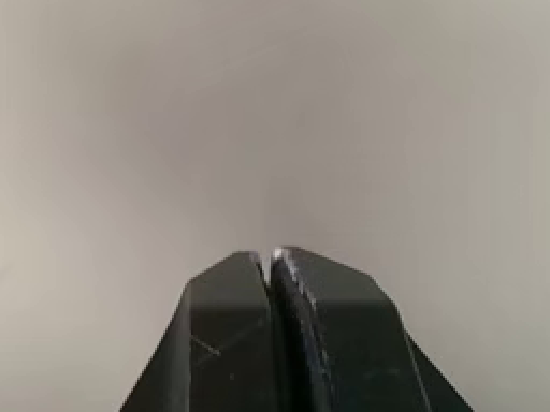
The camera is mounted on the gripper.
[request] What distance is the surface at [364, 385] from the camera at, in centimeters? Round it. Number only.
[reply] 7
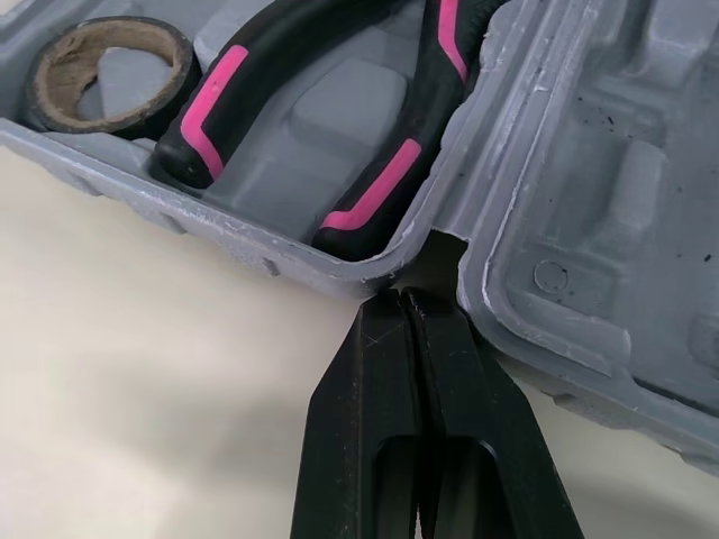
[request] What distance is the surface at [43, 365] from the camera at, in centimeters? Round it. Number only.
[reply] 10
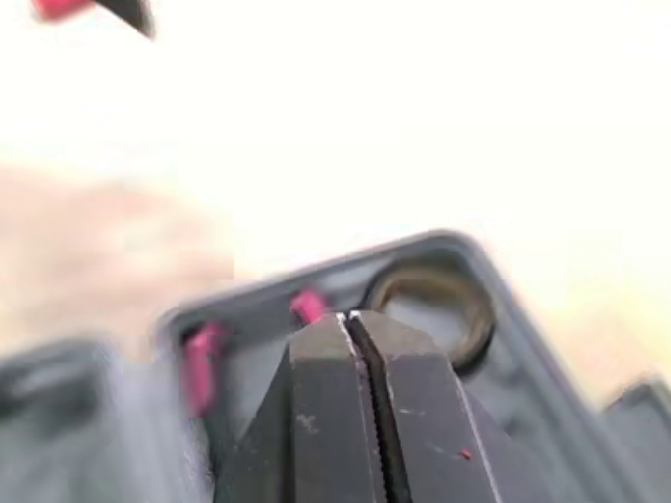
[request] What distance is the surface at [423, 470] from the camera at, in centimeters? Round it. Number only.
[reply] 6
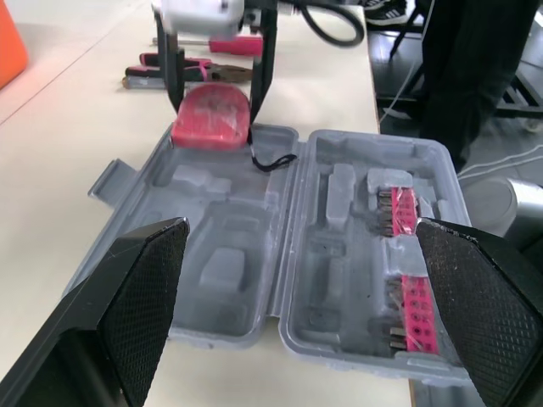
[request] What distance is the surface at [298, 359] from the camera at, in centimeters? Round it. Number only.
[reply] 19
